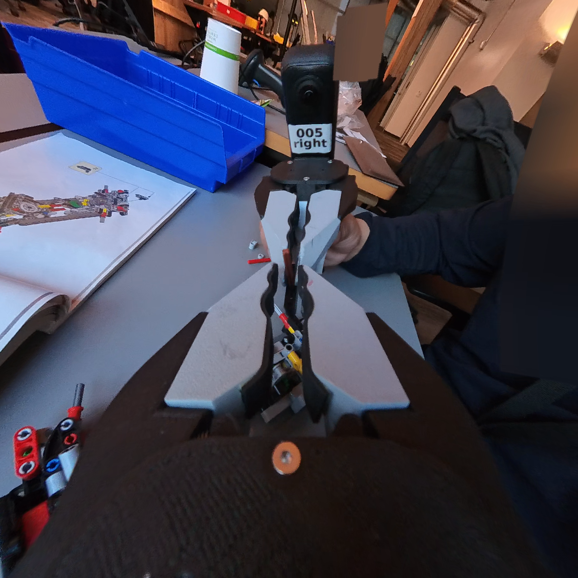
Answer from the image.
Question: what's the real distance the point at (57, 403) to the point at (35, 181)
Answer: 262 millimetres

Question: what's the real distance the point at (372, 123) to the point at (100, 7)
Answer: 3092 millimetres

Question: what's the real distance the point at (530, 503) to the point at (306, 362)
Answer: 264 millimetres

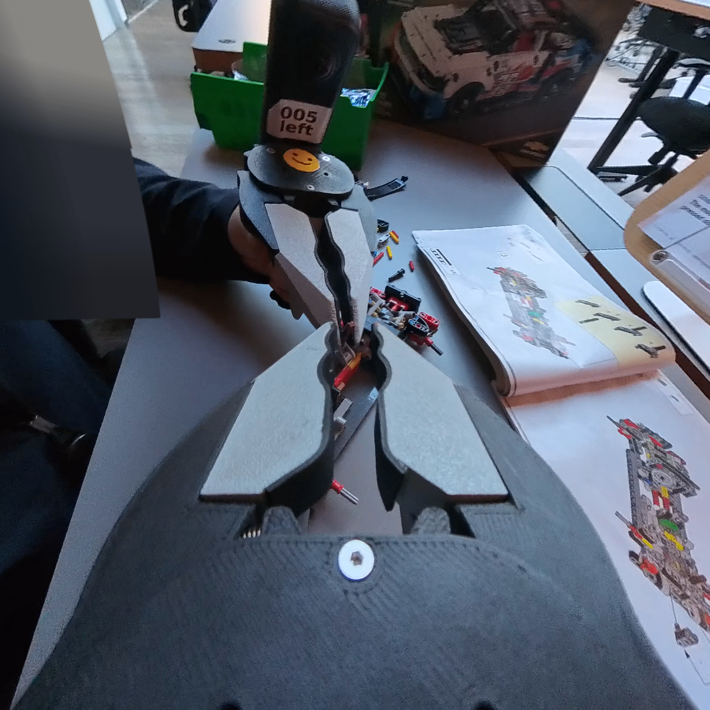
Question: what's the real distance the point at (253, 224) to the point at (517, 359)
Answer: 251 millimetres

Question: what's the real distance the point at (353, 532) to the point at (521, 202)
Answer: 560 millimetres

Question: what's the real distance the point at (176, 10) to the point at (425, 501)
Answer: 3542 millimetres

